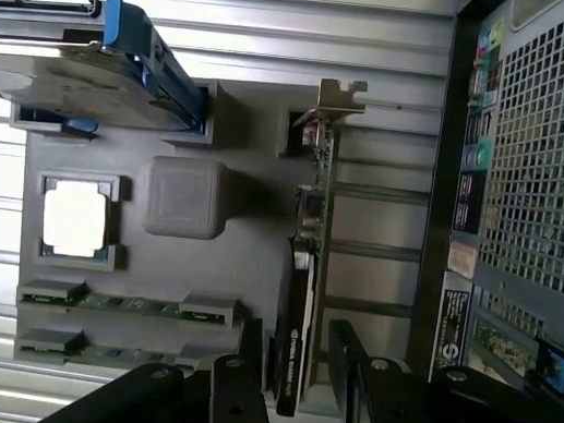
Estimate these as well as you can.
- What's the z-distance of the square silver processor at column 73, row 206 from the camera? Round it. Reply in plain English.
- Along the camera's viewing axis, the square silver processor at column 73, row 206 is 11 in out.
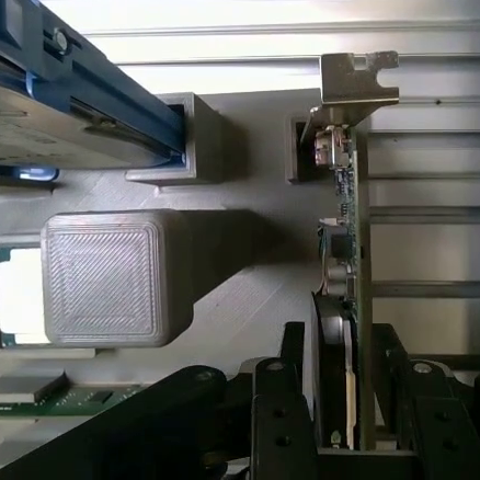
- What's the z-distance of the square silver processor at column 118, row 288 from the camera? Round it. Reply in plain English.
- Along the camera's viewing axis, the square silver processor at column 118, row 288 is 3 in out.
